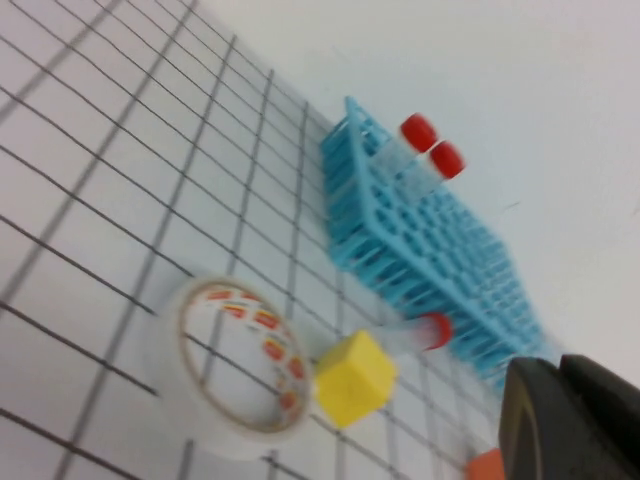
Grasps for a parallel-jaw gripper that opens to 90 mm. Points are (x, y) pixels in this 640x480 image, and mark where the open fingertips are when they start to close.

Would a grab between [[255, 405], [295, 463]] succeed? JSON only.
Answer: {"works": true}

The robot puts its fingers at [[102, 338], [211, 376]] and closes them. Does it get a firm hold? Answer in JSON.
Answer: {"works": true}

